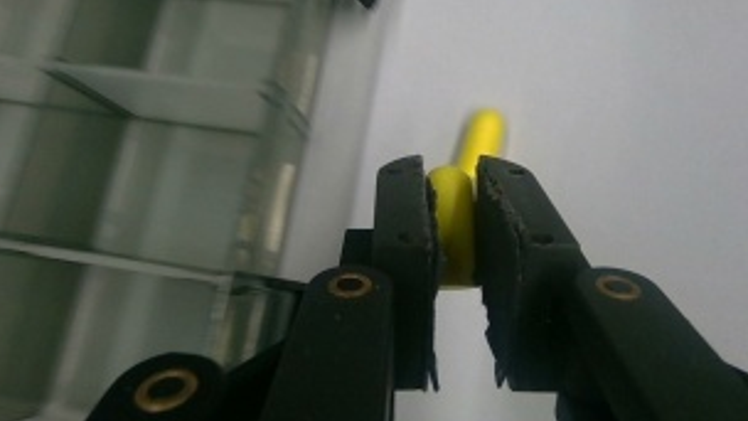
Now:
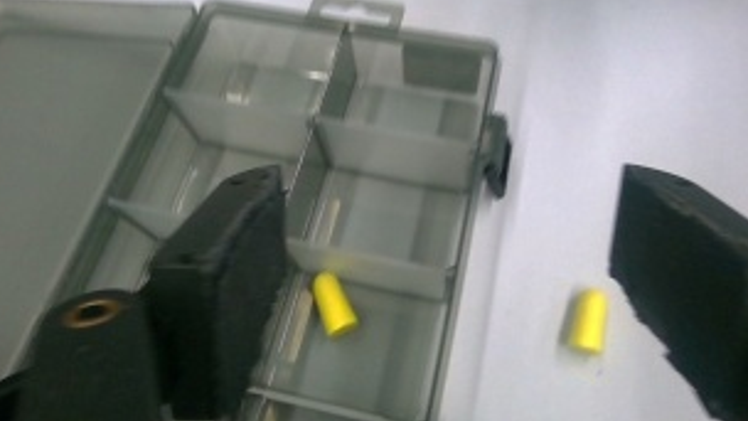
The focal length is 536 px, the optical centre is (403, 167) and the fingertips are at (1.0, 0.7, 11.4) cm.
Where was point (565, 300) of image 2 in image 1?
[457, 128]
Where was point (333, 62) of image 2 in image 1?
out of view
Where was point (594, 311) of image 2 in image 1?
[484, 137]
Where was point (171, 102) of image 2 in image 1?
out of view
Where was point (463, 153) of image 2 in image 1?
out of view
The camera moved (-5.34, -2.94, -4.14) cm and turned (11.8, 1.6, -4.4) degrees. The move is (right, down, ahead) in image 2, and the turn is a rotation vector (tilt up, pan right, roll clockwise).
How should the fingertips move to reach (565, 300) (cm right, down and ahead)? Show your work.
Match in image 1: (457, 128)
Lens distortion: small
With the camera's turn undone = (457, 128) rotated by (-11.8, -1.6, 4.4) degrees = (441, 242)
Disparity in x = 441 - 565 = -124 px
Pixels from centre = 441 - 403 = 38 px
Depth = (focal length · move right - pixels from centre · move ahead) / disparity = (536 · (-5.34) - 38 · (-4.14)) / (-124) = (-2862.24 - (-157.32)) / (-124) = -2704.92 / (-124) = 21.8 cm
Right of the camera = (x - centre x) · depth / focal length = (565 - 403) · 21.8 / 536 = 6.6 cm
Down from the camera = (y - centre y) · depth / focal length = (300 - 167) · 21.8 / 536 = 5.4 cm
From the fingertips = (right, down, depth) - fingertips = (6.6, 5.4, 21.8) - (1.0, 0.7, 11.4) = (5.6, 4.7, 10.4) cm
Between the fingers? no
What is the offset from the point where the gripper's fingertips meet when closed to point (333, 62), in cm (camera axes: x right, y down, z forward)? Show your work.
Match in image 1: out of view, so can't triangulate
Depth ≈ 21.8 cm
Right of the camera = (x - centre x) · depth / focal length = (333 - 403) · 21.8 / 536 = -2.8 cm
Down from the camera = (y - centre y) · depth / focal length = (62 - 167) · 21.8 / 536 = -4.3 cm
From the fingertips = (right, down, depth) - fingertips = (-2.8, -4.3, 21.8) - (1.0, 0.7, 11.4) = (-3.8, -5.0, 10.4) cm
Between the fingers? no
